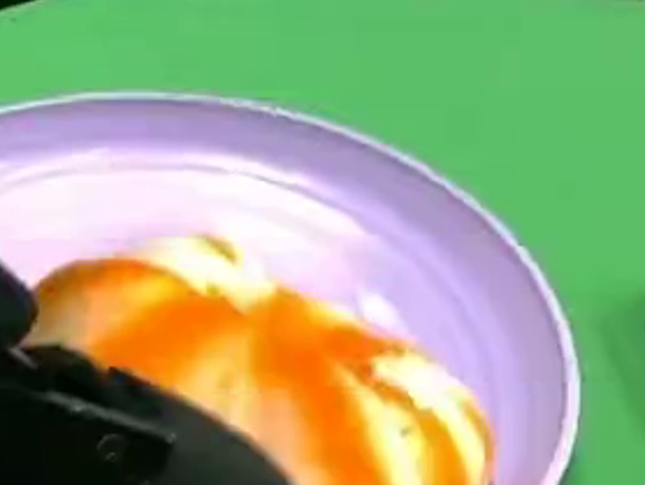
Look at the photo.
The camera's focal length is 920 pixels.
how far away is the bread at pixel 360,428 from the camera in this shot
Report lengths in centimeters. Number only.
17.2

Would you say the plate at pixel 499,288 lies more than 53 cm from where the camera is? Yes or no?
no

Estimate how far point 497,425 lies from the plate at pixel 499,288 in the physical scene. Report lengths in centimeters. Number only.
4.4

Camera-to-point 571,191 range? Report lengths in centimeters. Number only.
35.6

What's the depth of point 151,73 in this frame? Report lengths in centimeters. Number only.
38.9

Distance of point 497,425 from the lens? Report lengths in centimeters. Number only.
22.6

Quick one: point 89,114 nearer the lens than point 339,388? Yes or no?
no

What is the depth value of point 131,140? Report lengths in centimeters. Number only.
30.0

